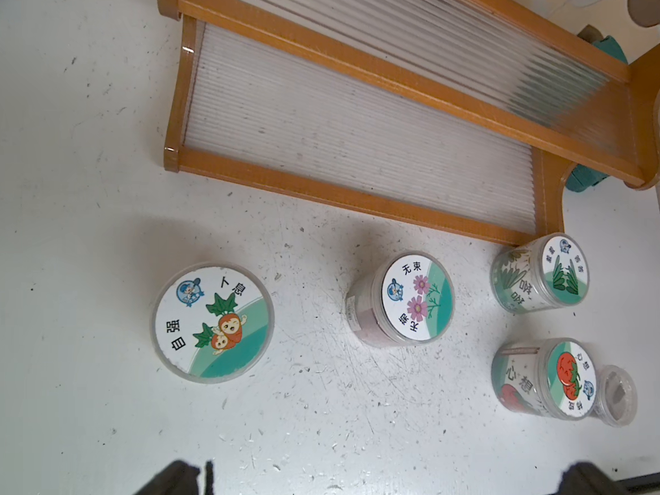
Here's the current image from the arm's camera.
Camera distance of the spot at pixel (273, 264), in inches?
15.7
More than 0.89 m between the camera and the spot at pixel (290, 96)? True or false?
false
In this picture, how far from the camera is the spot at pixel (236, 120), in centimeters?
42.5
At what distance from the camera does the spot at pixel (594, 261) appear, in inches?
21.6
